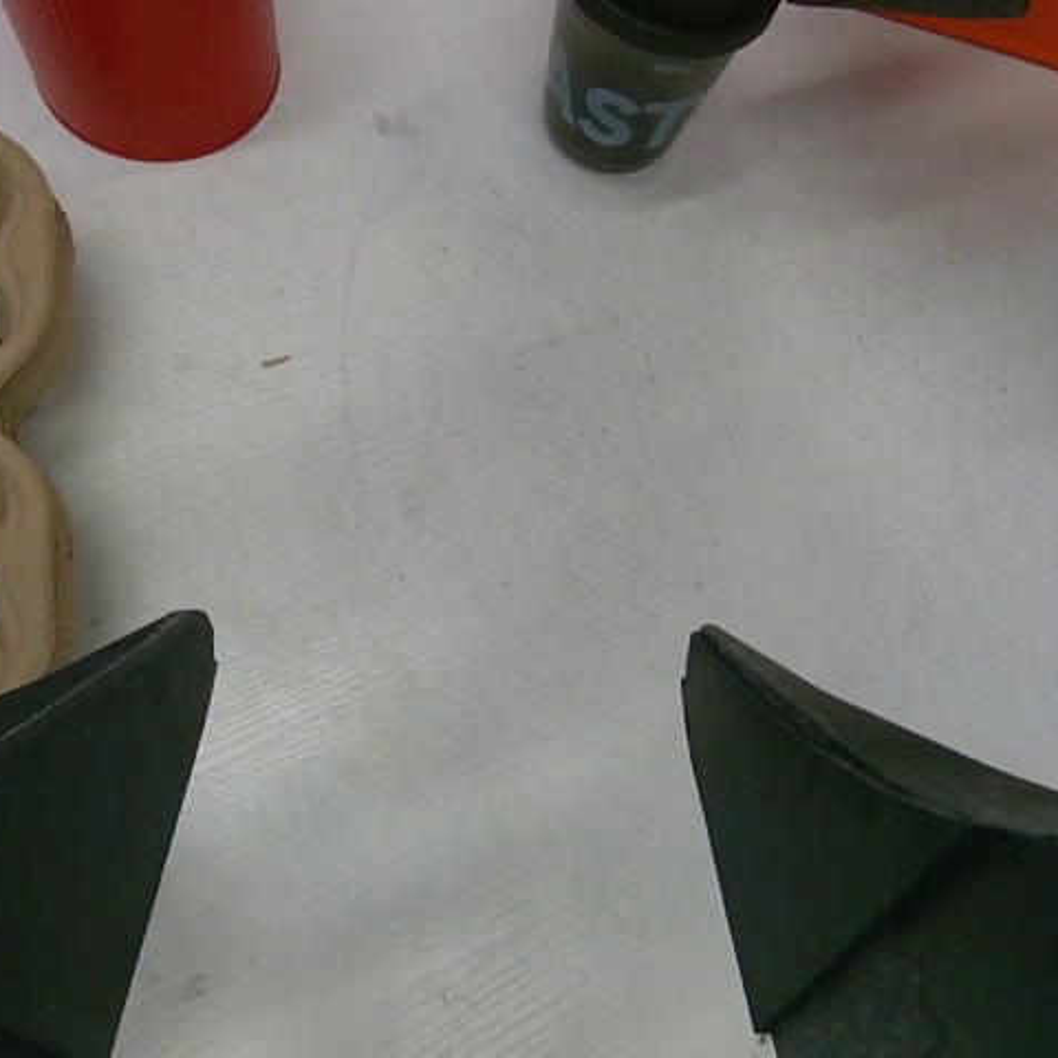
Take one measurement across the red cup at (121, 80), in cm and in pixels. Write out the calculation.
Real span ≈ 9.6 cm
Endpoints: (36, 80), (276, 80)
Span in the image = 276 − 36 = 240 px
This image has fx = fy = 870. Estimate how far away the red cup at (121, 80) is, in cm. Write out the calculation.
Depth = focal length × real span / span in the image = 870 × 9.6 / 240 = 34.8 cm
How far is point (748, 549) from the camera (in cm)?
35.7
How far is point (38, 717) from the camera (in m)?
0.10
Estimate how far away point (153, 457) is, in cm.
33.4
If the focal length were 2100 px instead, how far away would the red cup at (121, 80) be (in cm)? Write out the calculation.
Depth = focal length × real span / span in the image = 2100 × 9.6 / 240 = 84.0 cm
